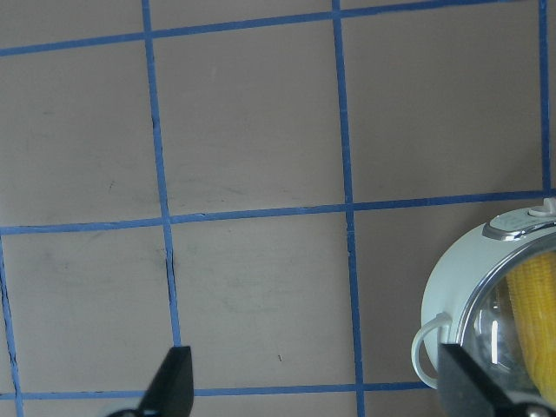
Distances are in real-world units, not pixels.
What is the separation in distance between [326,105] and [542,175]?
278 mm

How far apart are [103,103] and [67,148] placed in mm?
78

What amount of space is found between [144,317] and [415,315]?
0.358m

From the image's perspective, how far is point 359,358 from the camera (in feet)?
1.720

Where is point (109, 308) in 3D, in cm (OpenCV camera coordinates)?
(-23.5, 13.8, 54.7)

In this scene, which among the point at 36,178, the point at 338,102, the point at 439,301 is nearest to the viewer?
the point at 439,301

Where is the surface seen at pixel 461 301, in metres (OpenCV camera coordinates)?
(0.174, 0.091, 0.388)

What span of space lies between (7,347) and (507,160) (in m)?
0.715

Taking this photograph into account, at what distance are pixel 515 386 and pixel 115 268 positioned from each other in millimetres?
519

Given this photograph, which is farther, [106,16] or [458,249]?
[106,16]

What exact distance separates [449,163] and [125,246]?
0.432 metres

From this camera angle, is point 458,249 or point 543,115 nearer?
point 458,249

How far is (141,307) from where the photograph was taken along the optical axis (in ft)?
1.782

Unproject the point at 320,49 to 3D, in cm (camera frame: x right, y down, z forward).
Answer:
(4.8, -19.6, 50.0)

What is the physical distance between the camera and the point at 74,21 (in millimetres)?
521

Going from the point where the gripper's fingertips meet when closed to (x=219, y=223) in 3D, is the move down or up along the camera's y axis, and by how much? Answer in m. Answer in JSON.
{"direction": "up", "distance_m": 0.038}

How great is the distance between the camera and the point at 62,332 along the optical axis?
0.555 m

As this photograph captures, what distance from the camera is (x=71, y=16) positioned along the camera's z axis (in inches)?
20.51

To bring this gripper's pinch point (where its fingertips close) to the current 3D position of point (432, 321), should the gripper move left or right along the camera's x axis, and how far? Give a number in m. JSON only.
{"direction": "right", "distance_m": 0.139}

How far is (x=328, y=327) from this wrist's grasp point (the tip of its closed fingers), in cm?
38.0

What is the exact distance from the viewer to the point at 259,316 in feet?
1.741

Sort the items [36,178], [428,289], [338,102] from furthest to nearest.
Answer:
1. [36,178]
2. [338,102]
3. [428,289]

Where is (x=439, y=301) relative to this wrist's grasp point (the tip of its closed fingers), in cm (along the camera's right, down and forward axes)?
(15.7, 4.2, 27.1)

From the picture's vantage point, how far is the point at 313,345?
0.528 m

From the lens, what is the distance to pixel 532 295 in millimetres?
413

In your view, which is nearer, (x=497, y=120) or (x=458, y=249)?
(x=458, y=249)

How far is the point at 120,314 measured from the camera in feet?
1.792
